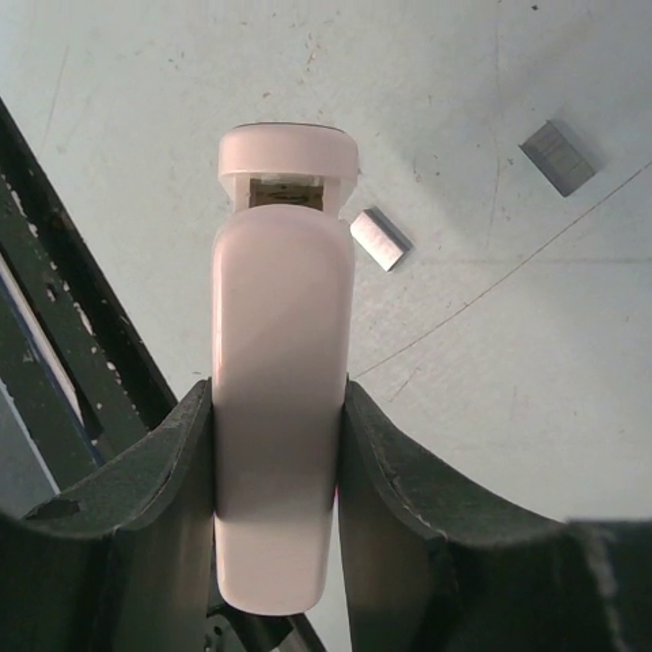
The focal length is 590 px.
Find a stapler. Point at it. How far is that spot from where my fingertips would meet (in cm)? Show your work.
Where the fingertips would meet: at (278, 393), depth ≈ 14.9 cm
Stapler: at (279, 313), depth ≈ 11.3 cm
Forward = object depth - fingertip depth = 11.3 - 14.9 = -3.6 cm
Right of the fingertips ≈ 0.1 cm
Down from the fingertips ≈ -1.9 cm
Distance = sqrt(forward^2 + right^2 + down^2) = sqrt((-3.6)^2 + 0.1^2 + (-1.9)^2) = 4.1 cm
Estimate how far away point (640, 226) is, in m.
0.203
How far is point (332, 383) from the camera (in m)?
0.119
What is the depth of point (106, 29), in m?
0.329
